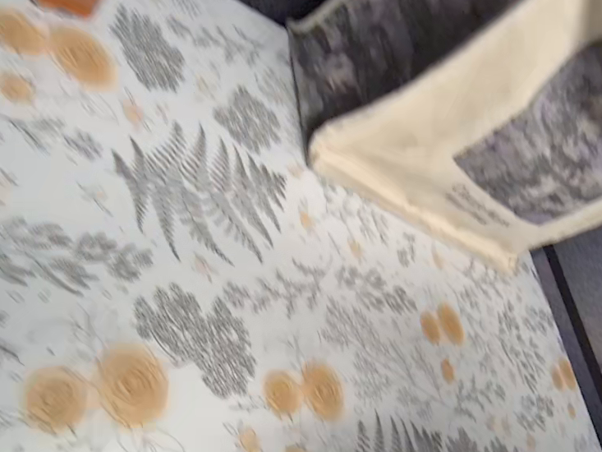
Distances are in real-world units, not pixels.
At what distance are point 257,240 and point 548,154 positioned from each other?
10.73 inches

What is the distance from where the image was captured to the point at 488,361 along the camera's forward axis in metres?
0.574

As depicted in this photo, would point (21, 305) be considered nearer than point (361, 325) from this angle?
Yes

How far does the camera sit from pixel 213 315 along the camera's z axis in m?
0.328

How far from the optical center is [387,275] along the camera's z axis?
50.0 cm

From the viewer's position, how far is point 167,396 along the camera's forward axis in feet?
0.910

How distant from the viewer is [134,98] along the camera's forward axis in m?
0.361

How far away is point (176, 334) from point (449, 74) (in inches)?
10.78

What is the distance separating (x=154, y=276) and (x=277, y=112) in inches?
8.65

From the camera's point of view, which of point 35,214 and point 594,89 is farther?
point 594,89

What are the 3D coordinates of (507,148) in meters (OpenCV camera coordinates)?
(0.165, -0.055, 0.497)

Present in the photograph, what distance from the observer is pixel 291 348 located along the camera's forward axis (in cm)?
36.8

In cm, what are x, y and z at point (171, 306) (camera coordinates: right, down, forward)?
(-7.5, 4.4, 30.7)

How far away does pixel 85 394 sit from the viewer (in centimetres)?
24.5

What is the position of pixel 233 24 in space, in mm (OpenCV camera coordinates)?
(-61, -155, 495)

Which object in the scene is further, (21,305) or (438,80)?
(438,80)

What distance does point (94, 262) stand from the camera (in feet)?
0.922

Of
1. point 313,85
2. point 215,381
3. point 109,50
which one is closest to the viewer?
point 215,381

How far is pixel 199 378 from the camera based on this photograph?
0.299 meters

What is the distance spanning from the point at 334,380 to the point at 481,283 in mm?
311

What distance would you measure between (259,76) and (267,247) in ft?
0.523

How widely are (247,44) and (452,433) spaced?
35.4 cm

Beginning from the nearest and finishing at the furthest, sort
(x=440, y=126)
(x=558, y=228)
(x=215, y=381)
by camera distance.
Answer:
1. (x=215, y=381)
2. (x=440, y=126)
3. (x=558, y=228)
